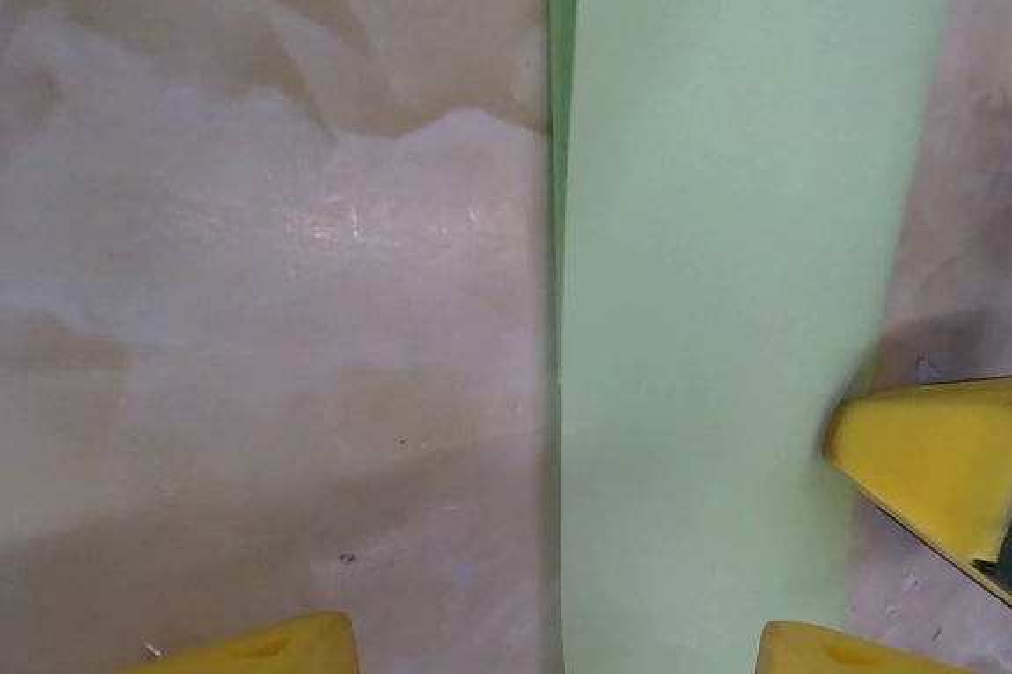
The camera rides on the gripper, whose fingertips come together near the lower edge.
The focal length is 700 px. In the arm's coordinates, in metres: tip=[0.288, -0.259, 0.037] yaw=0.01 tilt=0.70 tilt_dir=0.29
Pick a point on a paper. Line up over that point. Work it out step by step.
Paper: pixel (748, 104)
Spot straight below the gripper: (469, 585)
Error right in the image: about 0.058 m
Error up in the image: about 0.075 m
Image right, in the arm's axes = (cos(yaw), sin(yaw)) = (cos(0.01), sin(0.01)) = (1.000, 0.010)
Image up, in the arm's axes = (-sin(yaw), cos(yaw)) = (-0.010, 1.000)
Move = error right * image right + error up * image up = 0.058 * (1.000, 0.010) + 0.075 * (-0.010, 1.000) = (0.057, 0.076) m
New position = tip + move = (0.288, -0.259) + (0.057, 0.076) = (0.345, -0.183) m
Length of the move = sqrt(0.057^2 + 0.076^2) = 0.095 m
Lined up to begin with (within 0.02 m)? 0.095 >= 0.02, so no
